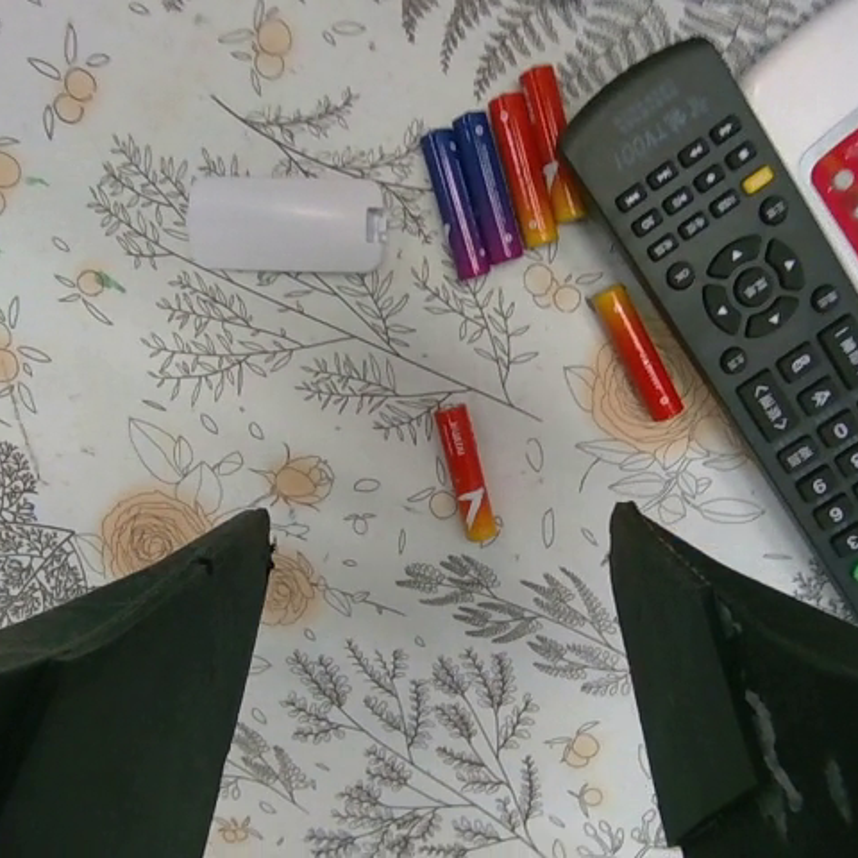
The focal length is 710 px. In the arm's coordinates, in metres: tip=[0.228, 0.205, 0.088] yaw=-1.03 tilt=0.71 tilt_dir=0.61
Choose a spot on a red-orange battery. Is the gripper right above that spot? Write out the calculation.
Red-orange battery: pixel (454, 428)
Spot straight below the gripper: (454, 462)
Error right in the image: about -0.001 m
Error up in the image: about 0.011 m
Image right, in the arm's axes = (cos(yaw), sin(yaw)) = (cos(-1.03), sin(-1.03)) = (0.515, -0.857)
Image up, in the arm's axes = (-sin(yaw), cos(yaw)) = (0.857, 0.515)
Move = error right * image right + error up * image up = -0.001 * (0.515, -0.857) + 0.011 * (0.857, 0.515) = (0.009, 0.007) m
New position = tip + move = (0.228, 0.205) + (0.009, 0.007) = (0.237, 0.212) m
Length of the move = sqrt(0.009^2 + 0.007^2) = 0.011 m
Lined up (within 0.02 m)? 0.011 < 0.02, so yes
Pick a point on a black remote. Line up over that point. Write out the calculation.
Black remote: pixel (672, 159)
Spot straight below the gripper: (454, 462)
Error right in the image: about 0.057 m
Error up in the image: about 0.085 m
Image right, in the arm's axes = (cos(yaw), sin(yaw)) = (cos(-1.03), sin(-1.03)) = (0.515, -0.857)
Image up, in the arm's axes = (-sin(yaw), cos(yaw)) = (0.857, 0.515)
Move = error right * image right + error up * image up = 0.057 * (0.515, -0.857) + 0.085 * (0.857, 0.515) = (0.102, -0.005) m
New position = tip + move = (0.228, 0.205) + (0.102, -0.005) = (0.330, 0.200) m
Length of the move = sqrt(0.102^2 + (-0.005)^2) = 0.102 m
Lined up to begin with (within 0.02 m)? 0.102 >= 0.02, so no
